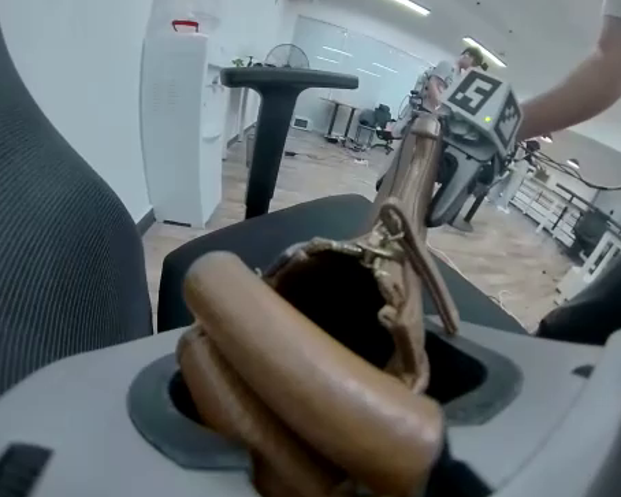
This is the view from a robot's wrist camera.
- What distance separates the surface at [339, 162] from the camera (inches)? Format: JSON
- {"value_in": 99.7}
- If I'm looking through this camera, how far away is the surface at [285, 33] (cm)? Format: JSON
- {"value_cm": 256.8}
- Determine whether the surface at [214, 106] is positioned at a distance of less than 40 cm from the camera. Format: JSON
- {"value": false}
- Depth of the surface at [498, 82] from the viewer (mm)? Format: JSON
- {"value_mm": 119}
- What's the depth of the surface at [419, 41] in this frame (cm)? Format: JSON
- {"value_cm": 276.2}
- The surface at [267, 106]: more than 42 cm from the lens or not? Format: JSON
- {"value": false}
